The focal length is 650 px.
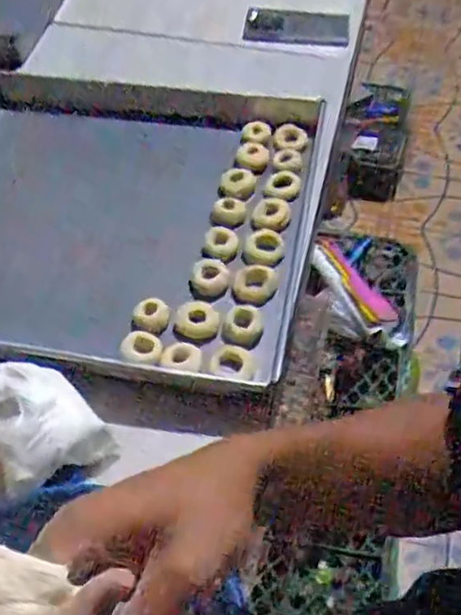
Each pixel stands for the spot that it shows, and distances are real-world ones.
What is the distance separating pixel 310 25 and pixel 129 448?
2.706ft

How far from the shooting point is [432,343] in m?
1.925

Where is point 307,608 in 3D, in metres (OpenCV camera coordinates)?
(0.049, 0.190, 0.400)

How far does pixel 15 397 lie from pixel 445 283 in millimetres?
1795

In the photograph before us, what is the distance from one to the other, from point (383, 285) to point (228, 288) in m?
0.342

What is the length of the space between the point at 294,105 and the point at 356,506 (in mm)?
686

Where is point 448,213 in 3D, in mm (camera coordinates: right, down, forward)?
(814, -349, 2464)

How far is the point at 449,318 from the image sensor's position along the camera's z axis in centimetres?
200.0

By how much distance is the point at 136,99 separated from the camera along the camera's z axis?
983 mm

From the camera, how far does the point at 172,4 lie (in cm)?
114.4

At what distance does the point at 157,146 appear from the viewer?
94.8 centimetres

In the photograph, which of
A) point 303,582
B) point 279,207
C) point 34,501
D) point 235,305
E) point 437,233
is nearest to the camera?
point 303,582

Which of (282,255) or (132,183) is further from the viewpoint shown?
(132,183)

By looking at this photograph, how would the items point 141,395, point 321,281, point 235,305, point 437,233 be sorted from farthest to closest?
point 437,233
point 321,281
point 235,305
point 141,395

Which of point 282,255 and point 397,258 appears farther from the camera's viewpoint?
point 397,258

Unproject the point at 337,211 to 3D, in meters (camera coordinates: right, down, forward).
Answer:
(0.378, -0.337, 2.342)

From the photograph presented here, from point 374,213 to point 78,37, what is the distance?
1.418 meters

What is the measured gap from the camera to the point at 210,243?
0.774 m

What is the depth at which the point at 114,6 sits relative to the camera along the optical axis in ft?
3.664

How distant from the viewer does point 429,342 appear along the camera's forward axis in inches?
74.89

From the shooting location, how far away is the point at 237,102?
37.78 inches

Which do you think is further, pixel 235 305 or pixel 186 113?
pixel 186 113

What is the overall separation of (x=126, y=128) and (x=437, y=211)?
5.730 ft
